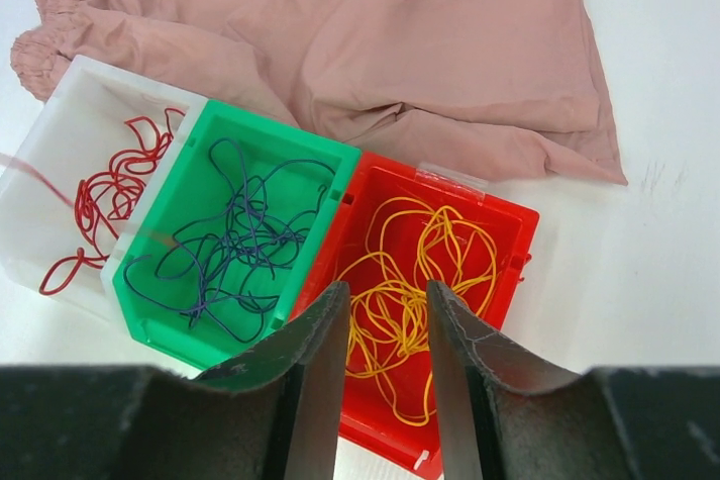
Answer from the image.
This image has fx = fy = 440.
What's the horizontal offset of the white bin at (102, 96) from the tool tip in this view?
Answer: 9 in left, approximately.
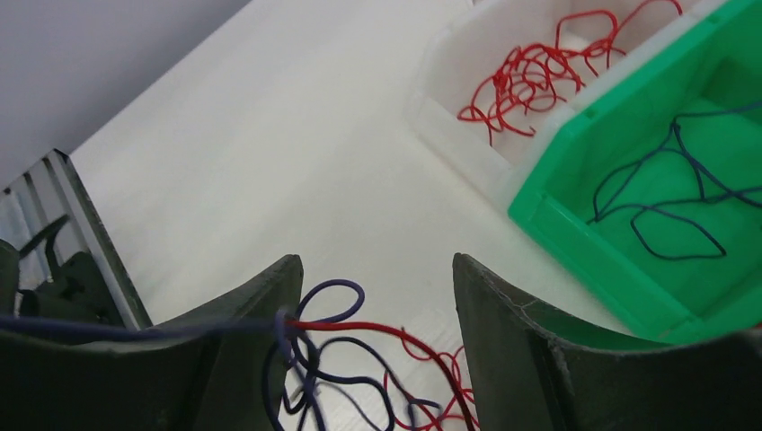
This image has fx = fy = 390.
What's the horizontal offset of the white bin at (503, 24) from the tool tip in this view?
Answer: 4 in right, approximately.
